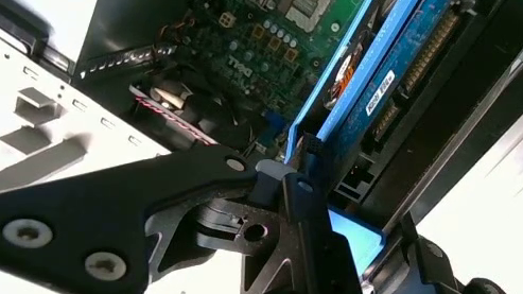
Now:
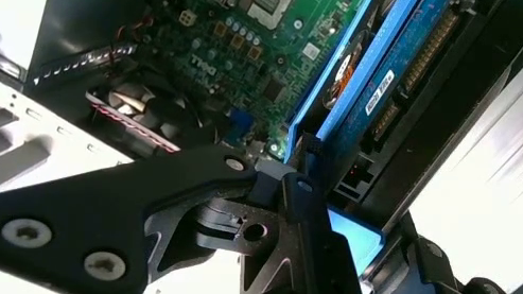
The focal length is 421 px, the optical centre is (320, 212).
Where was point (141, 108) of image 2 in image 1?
[180, 105]
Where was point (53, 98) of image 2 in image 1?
[99, 90]
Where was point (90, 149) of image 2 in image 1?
[131, 140]
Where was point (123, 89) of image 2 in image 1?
[164, 86]
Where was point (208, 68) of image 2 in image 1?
[244, 69]
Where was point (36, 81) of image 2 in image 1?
[83, 74]
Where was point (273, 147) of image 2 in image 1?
hidden
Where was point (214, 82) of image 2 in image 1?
[250, 83]
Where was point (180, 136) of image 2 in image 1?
[218, 131]
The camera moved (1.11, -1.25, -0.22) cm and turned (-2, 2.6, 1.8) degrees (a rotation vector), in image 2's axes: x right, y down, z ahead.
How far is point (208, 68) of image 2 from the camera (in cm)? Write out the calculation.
Same point in image 1: (244, 69)
Lens distortion: small
Corrected for the turn = (244, 69) rotated by (2, -2.6, -1.8) degrees = (218, 54)
Disparity in y = 54 - 68 = -14 px
Pixels from centre = 54 - 212 = -158 px
Depth = (focal length * move down - pixels from centre * move ahead) / disparity = (421 * (-1.25) - (-158) * (-0.22)) / (-14) = (-526.25 - 34.76) / (-14) = -561.01 / (-14) = 40.1 cm
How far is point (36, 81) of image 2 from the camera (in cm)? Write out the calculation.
Same point in image 1: (83, 74)
Lens distortion: small
Corrected for the turn = (83, 74) rotated by (2, -2.6, -1.8) degrees = (49, 62)
Disparity in y = 62 - 81 = -19 px
Pixels from centre = 62 - 212 = -150 px
Depth = (focal length * move down - pixels from centre * move ahead) / disparity = (421 * (-1.25) - (-150) * (-0.22)) / (-19) = (-526.25 - 33) / (-19) = -559.25 / (-19) = 29.4 cm
